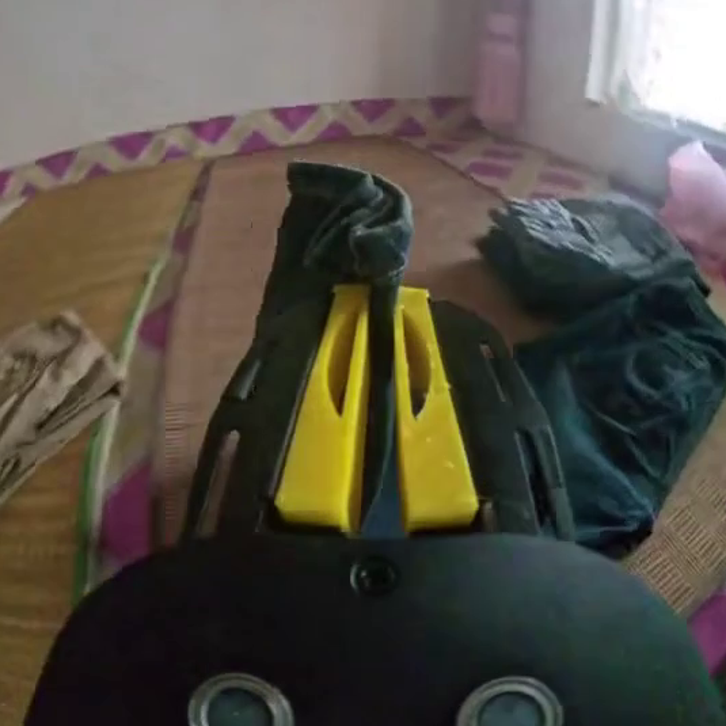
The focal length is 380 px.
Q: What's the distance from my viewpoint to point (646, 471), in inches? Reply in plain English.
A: In this image, the depth of point (646, 471) is roughly 15.1 in.
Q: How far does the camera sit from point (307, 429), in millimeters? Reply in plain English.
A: Seen from the camera, point (307, 429) lies at a depth of 81 mm.
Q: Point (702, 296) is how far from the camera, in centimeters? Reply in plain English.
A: In this image, the depth of point (702, 296) is roughly 50.7 cm.
